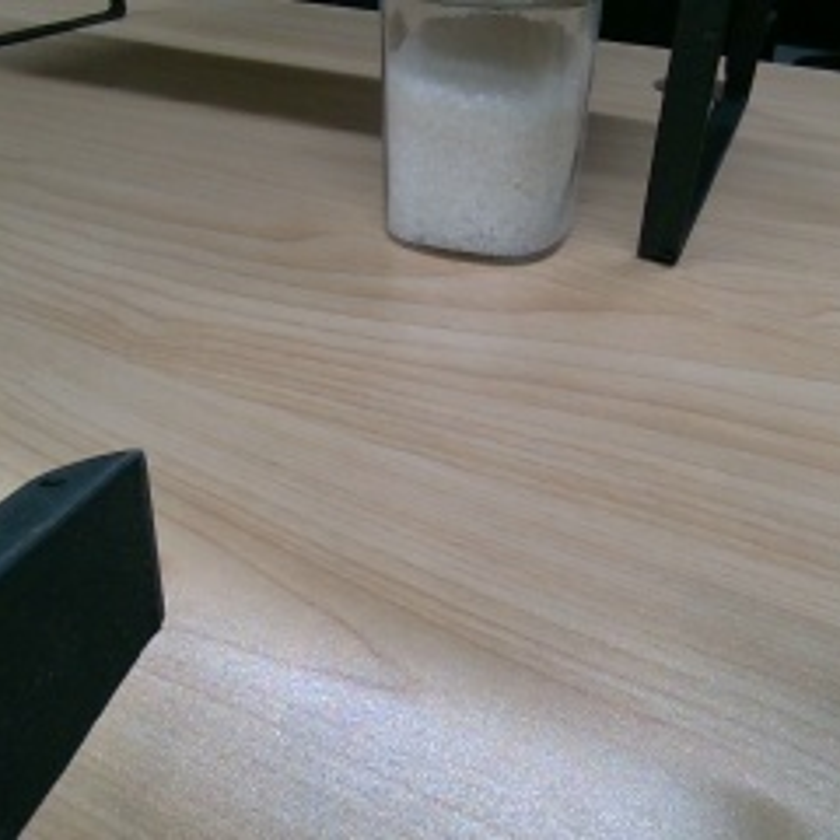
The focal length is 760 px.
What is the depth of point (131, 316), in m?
0.27
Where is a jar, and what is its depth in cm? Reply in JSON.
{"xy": [488, 61], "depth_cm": 27.0}
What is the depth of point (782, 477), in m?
0.21
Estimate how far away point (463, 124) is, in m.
0.28
